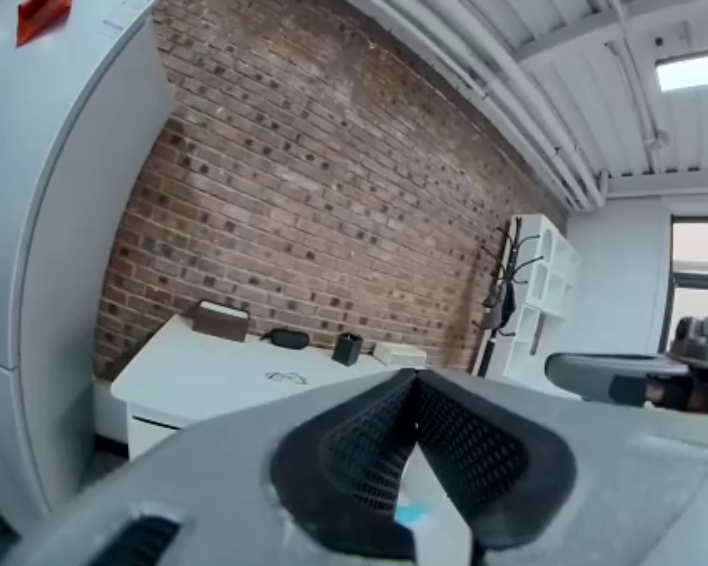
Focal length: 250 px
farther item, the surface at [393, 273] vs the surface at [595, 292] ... surface at [595, 292]
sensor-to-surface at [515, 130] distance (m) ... 1.4
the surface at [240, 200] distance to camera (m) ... 1.0
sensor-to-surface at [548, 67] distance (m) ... 1.0
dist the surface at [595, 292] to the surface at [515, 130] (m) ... 1.7
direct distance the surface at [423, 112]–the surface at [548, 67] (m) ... 1.1
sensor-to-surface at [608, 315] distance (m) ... 1.6
